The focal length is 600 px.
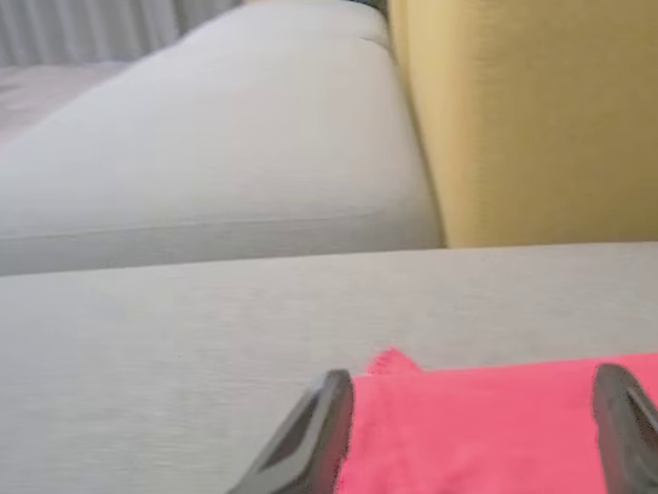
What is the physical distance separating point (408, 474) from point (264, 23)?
1.882m

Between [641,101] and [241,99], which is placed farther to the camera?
[241,99]

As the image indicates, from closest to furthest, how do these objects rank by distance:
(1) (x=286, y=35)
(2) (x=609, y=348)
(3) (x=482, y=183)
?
(2) (x=609, y=348)
(3) (x=482, y=183)
(1) (x=286, y=35)

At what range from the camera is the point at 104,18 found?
376.4 centimetres

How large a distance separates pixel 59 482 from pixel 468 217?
42.0 centimetres

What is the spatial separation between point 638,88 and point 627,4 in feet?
0.211

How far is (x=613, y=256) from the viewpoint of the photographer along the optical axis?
0.401 metres

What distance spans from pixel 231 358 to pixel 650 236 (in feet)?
1.341

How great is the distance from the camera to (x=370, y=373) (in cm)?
23.6

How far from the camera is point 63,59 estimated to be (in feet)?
12.718

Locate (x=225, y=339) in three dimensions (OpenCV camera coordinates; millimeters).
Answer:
(-54, 50, 330)

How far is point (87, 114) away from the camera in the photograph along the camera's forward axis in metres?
0.930

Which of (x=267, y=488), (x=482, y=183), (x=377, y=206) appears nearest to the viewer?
(x=267, y=488)

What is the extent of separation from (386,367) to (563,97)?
0.337 metres

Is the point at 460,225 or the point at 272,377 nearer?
the point at 272,377

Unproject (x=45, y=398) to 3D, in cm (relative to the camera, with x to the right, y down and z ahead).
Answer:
(-12.9, 7.1, 29.9)

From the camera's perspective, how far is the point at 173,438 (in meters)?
0.260

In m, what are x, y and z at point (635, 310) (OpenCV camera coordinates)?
(0.176, 0.034, 0.317)

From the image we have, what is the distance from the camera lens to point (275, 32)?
65.76 inches

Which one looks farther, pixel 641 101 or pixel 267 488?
pixel 641 101

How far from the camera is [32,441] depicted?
272mm

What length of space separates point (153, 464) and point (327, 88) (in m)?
0.830

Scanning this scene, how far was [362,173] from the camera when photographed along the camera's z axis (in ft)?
2.194
